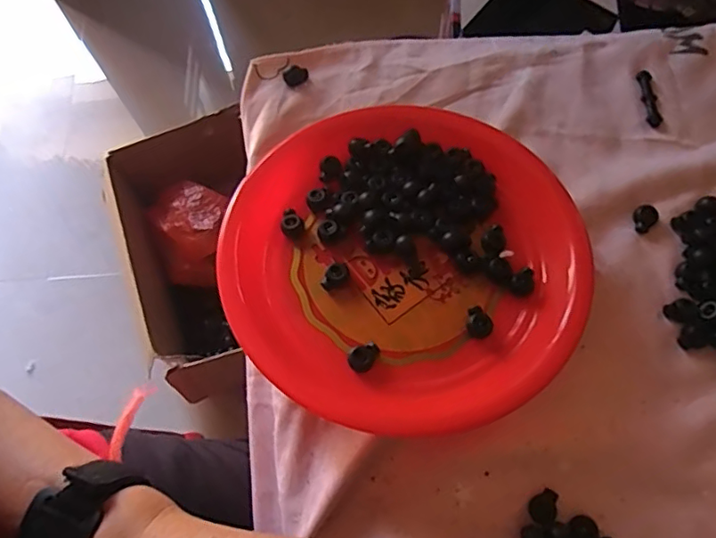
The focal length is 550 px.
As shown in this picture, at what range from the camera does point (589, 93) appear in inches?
18.82

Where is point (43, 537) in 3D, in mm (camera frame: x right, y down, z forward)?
(-150, 128, 260)

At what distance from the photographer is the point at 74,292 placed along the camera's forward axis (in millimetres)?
947

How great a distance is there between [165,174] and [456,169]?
0.568 meters

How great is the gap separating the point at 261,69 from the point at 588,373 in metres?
0.368

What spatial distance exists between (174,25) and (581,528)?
4.330 feet

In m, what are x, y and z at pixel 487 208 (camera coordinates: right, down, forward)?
(0.100, -0.047, 0.423)

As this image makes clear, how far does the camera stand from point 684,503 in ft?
1.206

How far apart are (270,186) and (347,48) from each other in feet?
0.520

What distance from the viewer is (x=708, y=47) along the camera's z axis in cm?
49.0

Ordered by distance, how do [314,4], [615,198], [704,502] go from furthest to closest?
[314,4], [615,198], [704,502]

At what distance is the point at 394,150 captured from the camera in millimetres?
439

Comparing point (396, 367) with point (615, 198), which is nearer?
point (396, 367)

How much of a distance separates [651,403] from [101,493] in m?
0.357

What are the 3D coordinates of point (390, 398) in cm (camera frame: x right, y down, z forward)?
(2.1, 8.4, 35.5)

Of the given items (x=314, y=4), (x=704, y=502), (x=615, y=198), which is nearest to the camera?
(x=704, y=502)

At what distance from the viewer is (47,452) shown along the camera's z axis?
11.22 inches

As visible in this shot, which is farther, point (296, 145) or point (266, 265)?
point (296, 145)

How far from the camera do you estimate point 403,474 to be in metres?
0.379

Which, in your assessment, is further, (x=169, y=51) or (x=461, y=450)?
(x=169, y=51)

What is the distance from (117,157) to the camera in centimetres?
81.9

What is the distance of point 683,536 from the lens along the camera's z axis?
36.0cm

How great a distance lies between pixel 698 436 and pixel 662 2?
566 millimetres
